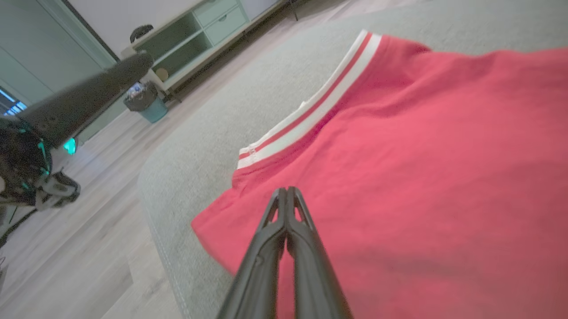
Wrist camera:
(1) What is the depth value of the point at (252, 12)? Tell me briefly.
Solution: Looks like 198.2 centimeters.
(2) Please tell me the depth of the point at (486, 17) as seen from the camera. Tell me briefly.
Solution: Roughly 20.9 centimeters.
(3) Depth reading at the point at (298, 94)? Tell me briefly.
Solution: 27.6 centimeters, roughly.
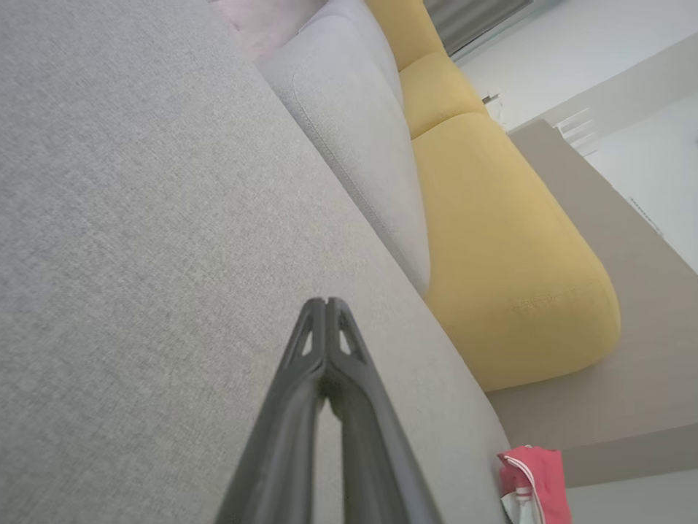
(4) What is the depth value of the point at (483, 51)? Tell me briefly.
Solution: Looks like 293.8 centimeters.
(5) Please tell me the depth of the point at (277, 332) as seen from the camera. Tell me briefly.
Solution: Roughly 22.8 centimeters.
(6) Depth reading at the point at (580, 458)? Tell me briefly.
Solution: 81.8 centimeters, roughly.
